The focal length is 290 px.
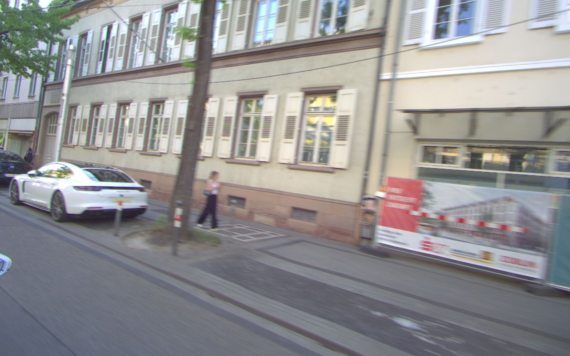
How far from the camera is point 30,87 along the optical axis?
22487 millimetres

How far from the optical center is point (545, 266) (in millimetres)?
6217

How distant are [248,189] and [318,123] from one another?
339 cm

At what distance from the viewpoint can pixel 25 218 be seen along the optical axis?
7117 mm

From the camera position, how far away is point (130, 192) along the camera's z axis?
24.5 feet

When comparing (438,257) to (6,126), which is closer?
(438,257)

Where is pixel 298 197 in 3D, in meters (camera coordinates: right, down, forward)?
(0.40, 0.35, 9.62)

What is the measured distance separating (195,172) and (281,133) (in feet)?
14.4

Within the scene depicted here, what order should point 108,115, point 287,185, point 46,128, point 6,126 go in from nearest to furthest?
point 287,185 → point 108,115 → point 46,128 → point 6,126

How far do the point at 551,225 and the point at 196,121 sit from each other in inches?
321

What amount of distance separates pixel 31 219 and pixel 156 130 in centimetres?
866

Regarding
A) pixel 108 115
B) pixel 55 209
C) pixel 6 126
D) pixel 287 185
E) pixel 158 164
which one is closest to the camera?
pixel 55 209

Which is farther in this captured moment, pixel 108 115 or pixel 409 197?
pixel 108 115

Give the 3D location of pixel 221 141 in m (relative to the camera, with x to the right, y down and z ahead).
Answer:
(-2.57, -1.71, 11.59)

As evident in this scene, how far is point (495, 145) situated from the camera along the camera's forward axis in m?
7.15

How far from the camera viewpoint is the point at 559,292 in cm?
586

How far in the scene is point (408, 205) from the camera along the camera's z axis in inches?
297

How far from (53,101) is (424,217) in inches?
953

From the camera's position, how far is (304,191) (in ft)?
31.5

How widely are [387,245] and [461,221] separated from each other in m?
1.94

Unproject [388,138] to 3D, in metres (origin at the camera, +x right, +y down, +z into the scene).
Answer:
(2.89, -1.29, 8.26)

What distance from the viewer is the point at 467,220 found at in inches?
265

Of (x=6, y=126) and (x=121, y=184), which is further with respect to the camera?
(x=6, y=126)
